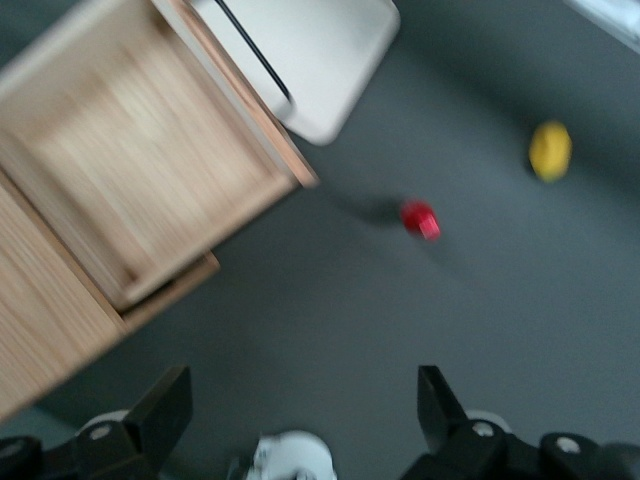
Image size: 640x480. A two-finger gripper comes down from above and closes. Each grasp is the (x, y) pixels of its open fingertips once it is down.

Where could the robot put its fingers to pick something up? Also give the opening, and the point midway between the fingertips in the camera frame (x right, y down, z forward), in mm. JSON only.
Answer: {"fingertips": [[407, 235], [433, 202]], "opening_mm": 63, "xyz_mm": [144, -32, 580]}

